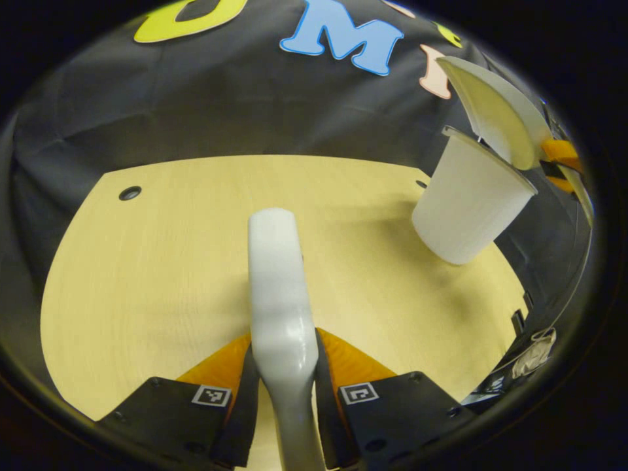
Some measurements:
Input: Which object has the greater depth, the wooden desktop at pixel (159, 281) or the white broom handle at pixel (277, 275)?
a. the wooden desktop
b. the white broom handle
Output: a.
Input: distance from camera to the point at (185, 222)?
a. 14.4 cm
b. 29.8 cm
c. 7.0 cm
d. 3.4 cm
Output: b.
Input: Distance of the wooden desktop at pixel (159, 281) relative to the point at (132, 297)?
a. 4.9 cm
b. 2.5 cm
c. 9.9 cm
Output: a.
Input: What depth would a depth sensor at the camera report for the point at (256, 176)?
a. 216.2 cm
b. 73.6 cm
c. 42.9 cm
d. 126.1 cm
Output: c.
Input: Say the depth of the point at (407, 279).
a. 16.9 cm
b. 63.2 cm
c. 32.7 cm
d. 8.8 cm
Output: c.
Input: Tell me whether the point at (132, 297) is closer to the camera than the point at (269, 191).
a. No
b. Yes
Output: b.
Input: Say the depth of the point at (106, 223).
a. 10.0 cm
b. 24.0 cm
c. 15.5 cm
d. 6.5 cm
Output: b.
